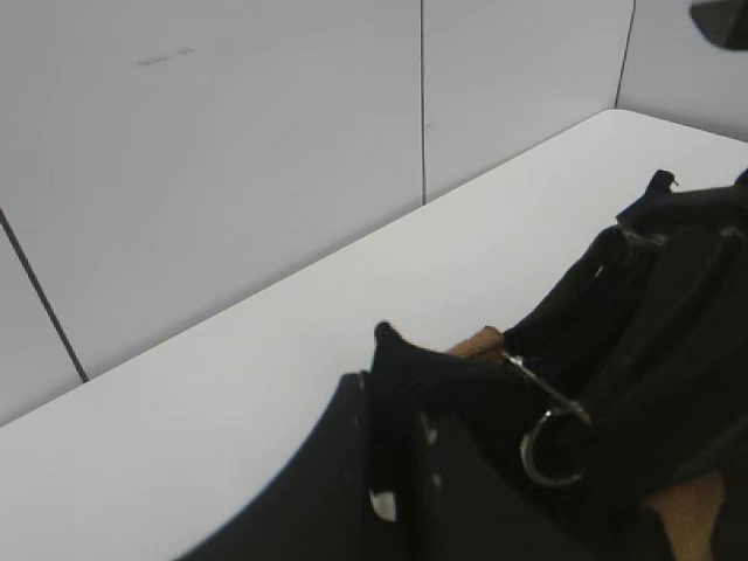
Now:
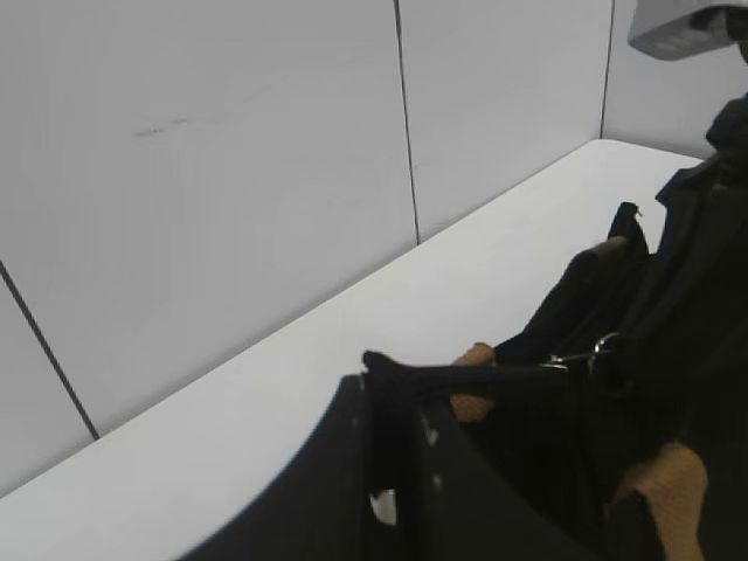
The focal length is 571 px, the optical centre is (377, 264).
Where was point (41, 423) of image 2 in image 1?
[28, 362]
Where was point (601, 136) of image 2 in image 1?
[616, 105]
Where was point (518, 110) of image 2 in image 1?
[536, 71]
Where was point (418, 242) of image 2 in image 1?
[424, 202]
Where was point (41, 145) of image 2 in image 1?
[37, 66]
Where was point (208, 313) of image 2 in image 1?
[205, 261]
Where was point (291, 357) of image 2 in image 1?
[289, 311]
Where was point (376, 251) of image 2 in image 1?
[381, 209]
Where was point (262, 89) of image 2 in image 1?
[274, 24]
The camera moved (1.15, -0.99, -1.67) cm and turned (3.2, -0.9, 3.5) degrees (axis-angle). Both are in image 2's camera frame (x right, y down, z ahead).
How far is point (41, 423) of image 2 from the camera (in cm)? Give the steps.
Match in image 1: (28, 362)
Lens distortion: small
Without the rotation = (28, 362) rotated by (-3.2, 0.9, -3.5) degrees = (44, 415)
Parallax in y = 415 − 423 = -8 px, too small to triangulate
Depth by eye ≈ 44.4 cm
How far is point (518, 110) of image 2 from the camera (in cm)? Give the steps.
Match in image 1: (536, 71)
Lens distortion: small
Without the rotation = (536, 71) rotated by (-3.2, 0.9, -3.5) degrees = (532, 96)
Parallax in x = 532 − 518 = 14 px
Pixels from centre = 532 − 377 = 155 px
Depth = (focal length × move right − pixels from centre × move ahead) / parallax = (571 × 1.15 − 155 × (-1.67)) / 14 = (656.65 − (-258.85)) / 14 = 915.5 / 14 = 65.4 cm
